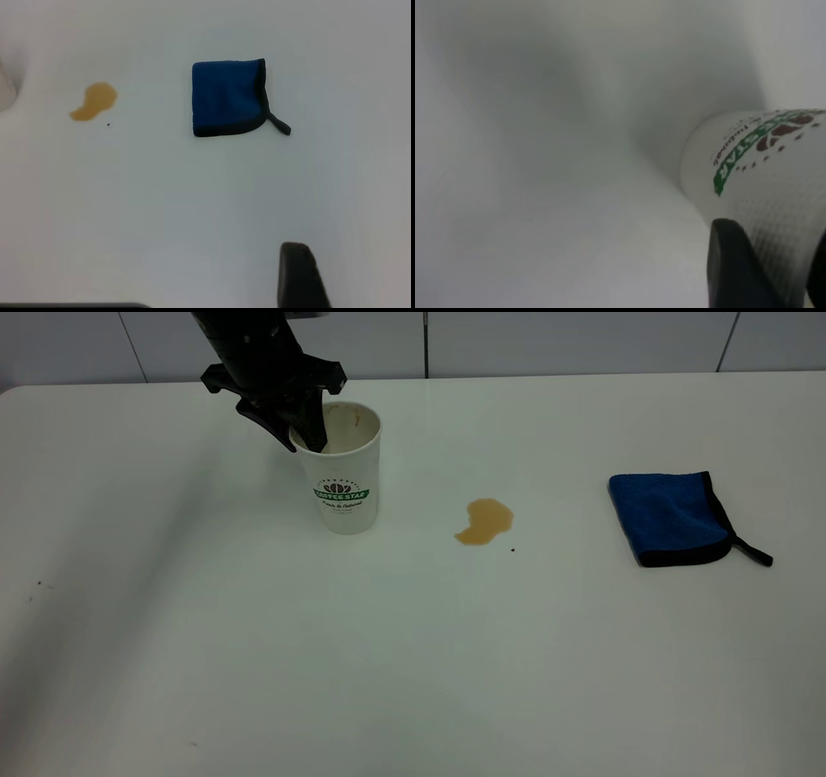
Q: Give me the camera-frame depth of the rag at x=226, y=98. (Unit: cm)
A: 59.5 centimeters
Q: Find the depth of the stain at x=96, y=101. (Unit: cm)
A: 62.0 centimeters
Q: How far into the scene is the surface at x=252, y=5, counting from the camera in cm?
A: 70.6 centimeters
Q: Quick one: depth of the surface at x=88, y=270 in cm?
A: 48.9 centimeters
